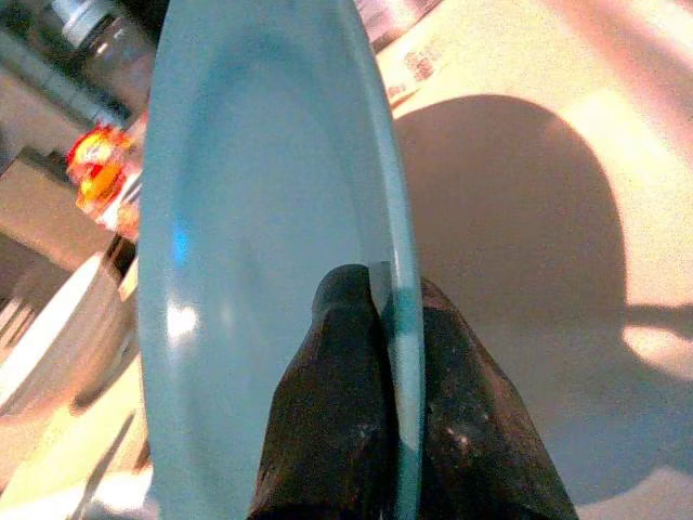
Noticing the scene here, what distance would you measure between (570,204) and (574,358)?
0.053 m

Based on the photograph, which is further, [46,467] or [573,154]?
[46,467]

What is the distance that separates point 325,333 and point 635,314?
0.090 metres

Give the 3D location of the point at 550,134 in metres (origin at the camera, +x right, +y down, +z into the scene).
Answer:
(0.079, -0.047, 0.169)

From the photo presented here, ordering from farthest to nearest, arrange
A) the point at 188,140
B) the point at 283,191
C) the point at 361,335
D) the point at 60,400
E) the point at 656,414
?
the point at 60,400 → the point at 188,140 → the point at 283,191 → the point at 656,414 → the point at 361,335

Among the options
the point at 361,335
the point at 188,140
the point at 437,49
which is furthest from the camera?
the point at 437,49

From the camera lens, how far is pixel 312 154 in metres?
0.123

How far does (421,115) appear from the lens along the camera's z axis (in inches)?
9.80

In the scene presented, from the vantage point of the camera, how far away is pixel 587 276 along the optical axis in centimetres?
12.9

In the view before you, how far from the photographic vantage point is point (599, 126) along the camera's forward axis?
0.154 meters

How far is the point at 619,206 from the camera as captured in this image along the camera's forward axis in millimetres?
132

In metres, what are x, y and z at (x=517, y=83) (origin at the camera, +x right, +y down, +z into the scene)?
(0.079, -0.080, 0.203)

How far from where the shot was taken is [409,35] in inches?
12.96

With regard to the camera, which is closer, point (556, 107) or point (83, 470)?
point (556, 107)

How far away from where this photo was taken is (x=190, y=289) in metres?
0.213

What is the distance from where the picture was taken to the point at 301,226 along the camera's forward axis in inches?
5.38

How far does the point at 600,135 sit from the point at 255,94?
0.120 m

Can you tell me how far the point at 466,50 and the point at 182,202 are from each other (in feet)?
0.604

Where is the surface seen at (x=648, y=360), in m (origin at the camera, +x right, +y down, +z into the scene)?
(0.075, 0.026, 0.108)

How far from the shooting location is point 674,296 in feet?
0.356

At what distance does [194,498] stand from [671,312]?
18.4 cm

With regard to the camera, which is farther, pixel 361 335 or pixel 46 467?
pixel 46 467
